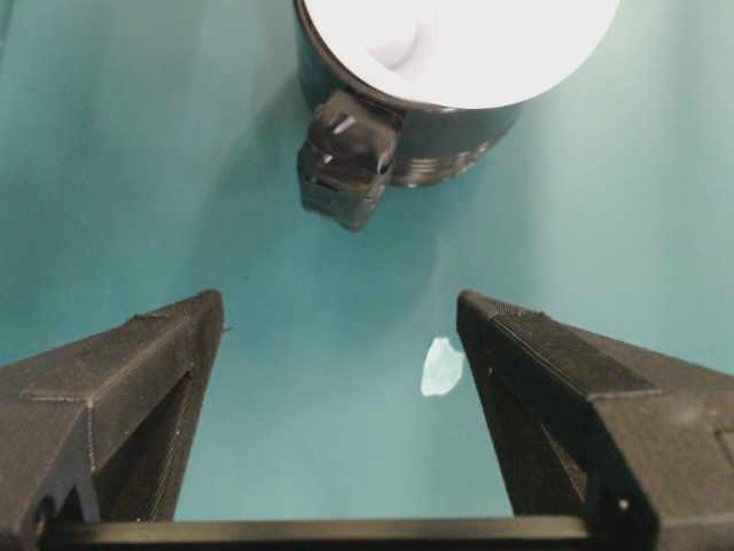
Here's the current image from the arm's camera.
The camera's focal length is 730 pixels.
(1) Which is the more distant of the spot at (463, 223) and the cup holder located at (449, 145)? Tell me briefly.
Solution: That's the spot at (463, 223).
(2) i need the depth for the spot at (588, 82)
Tell me briefly.
Solution: I'd say 25.6 centimetres.
(3) Straight-line distance, the cup holder located at (449, 145) to the spot at (349, 333)? Tell me briefly.
Solution: ~6.9 centimetres
(4) how far the spot at (311, 369) from the spot at (686, 211)
Tell me briefly.
Solution: They're about 13.7 centimetres apart.
(5) Let me know whether the spot at (311, 369) is farther from the camera than 30 centimetres.
Solution: no
(6) Measure the spot at (29, 199) to the spot at (588, 82), straight line. Tell me briefly.
Solution: Roughly 19.5 centimetres in a straight line.
(7) Tell me how far into the scene the spot at (623, 45) sits, measured from the camera. Tell me briefly.
Solution: Its depth is about 25.9 centimetres.
(8) Let me check the distance from the spot at (623, 45) to the spot at (463, 223). Tell me briefly.
Solution: Roughly 8.9 centimetres in a straight line.
